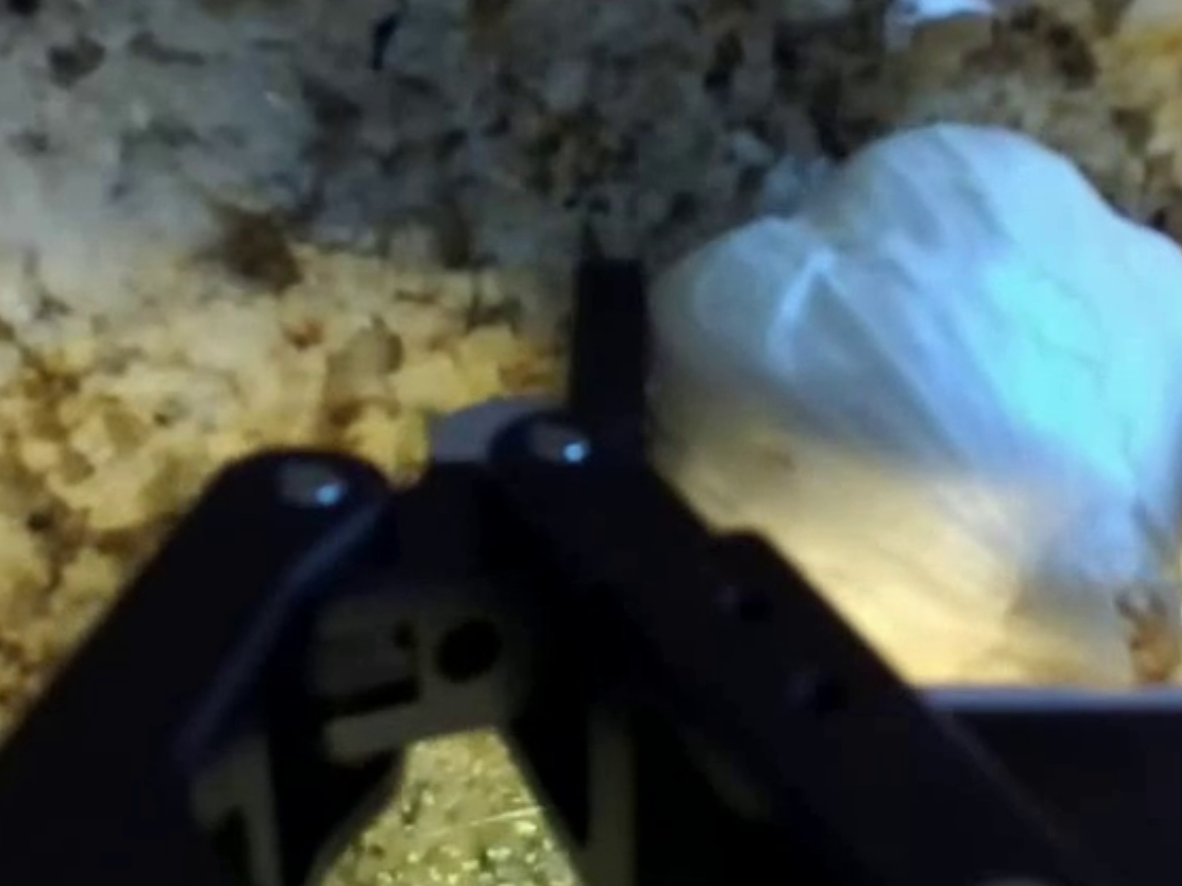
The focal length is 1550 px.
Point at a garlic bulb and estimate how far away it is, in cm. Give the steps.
Position in the image: (944, 345)
Edge pixels: (746, 224), (1179, 570)
Size in pixels = sqrt((1179 - 746)^2 + (570 - 224)^2) = 554 px
True size ≈ 4.8 cm
Depth = focal length * true size / size in pixels = 1550 * 4.8 / 554 = 13.4 cm
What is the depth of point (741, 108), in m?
0.166
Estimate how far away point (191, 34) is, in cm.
16.2
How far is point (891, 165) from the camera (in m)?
0.145
